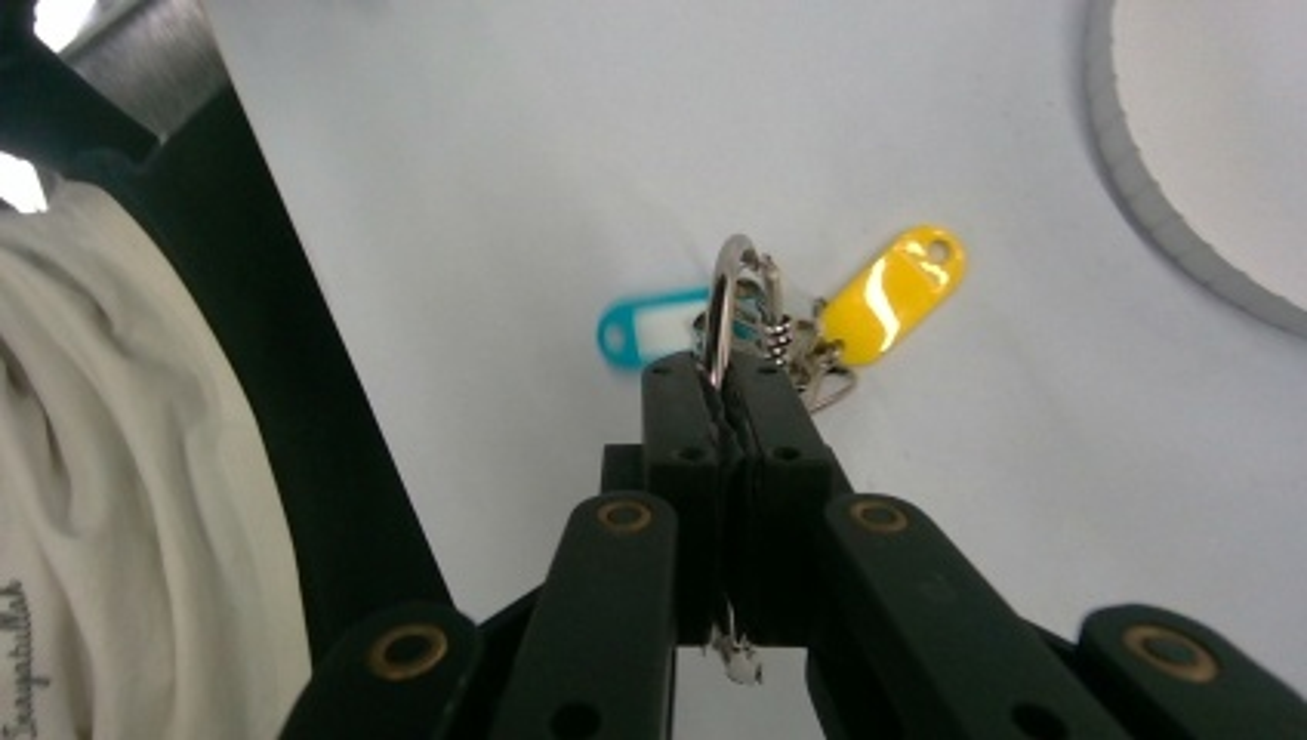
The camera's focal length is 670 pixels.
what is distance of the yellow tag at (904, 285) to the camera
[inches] Around 7.6 inches.
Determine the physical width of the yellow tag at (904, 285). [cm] Around 2.2 centimeters.
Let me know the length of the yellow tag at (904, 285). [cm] Around 4.4 centimeters.
